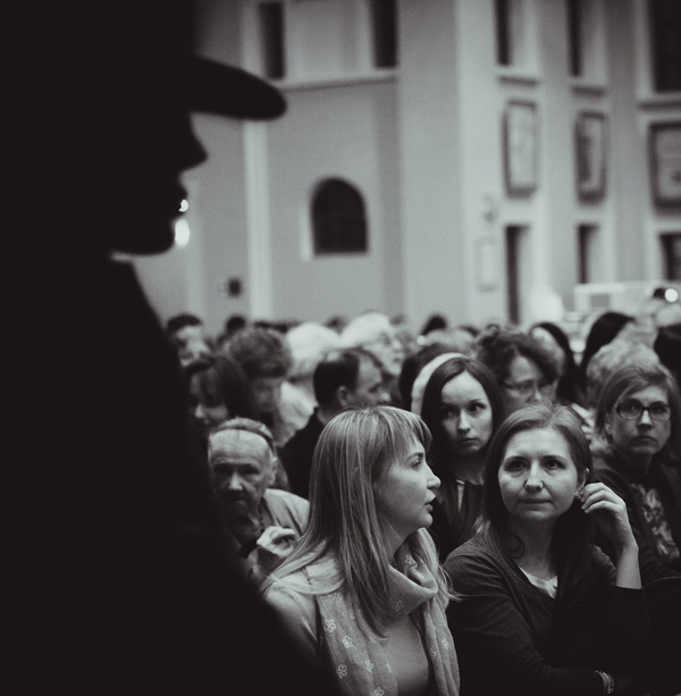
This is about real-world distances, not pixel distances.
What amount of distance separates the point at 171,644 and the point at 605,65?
25.0 meters

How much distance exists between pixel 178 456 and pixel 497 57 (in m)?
22.2

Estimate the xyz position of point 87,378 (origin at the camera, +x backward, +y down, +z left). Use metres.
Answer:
(-0.69, 0.02, 0.15)

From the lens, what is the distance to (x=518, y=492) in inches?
138

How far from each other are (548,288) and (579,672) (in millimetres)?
19410

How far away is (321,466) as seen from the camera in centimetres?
316

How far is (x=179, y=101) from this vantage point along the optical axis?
28.4 inches

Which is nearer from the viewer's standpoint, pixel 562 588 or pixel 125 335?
pixel 125 335

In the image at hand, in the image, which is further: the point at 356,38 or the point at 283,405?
the point at 356,38

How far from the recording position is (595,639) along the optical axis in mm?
3463

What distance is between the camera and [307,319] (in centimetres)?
2253

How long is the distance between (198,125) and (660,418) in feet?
14.1

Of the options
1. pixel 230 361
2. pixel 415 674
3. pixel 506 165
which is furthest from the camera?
pixel 506 165

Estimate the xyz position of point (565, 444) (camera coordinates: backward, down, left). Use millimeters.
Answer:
(-3590, 290, -677)

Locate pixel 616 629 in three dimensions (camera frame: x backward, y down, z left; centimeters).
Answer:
(-343, 81, -79)

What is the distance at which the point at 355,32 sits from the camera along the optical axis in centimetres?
2159

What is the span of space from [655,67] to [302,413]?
19.7m

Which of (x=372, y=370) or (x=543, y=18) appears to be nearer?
(x=372, y=370)

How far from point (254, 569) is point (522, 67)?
19.9m

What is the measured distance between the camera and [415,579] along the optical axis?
3.13 meters

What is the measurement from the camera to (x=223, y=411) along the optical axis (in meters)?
5.65

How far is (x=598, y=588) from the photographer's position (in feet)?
11.7

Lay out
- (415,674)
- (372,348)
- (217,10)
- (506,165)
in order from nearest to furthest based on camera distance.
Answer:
(217,10), (415,674), (372,348), (506,165)
